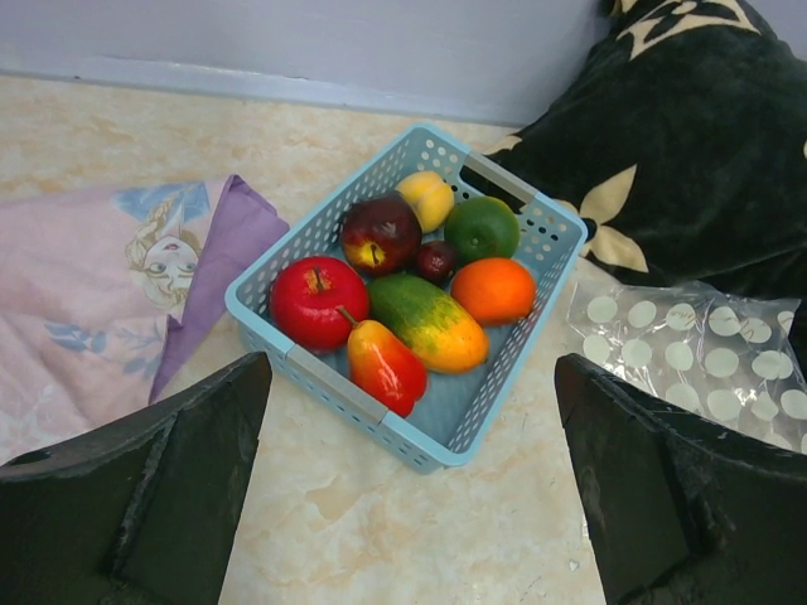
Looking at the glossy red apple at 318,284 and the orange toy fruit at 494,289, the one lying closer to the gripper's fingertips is the glossy red apple.
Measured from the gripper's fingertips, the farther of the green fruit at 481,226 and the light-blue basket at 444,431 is the green fruit.
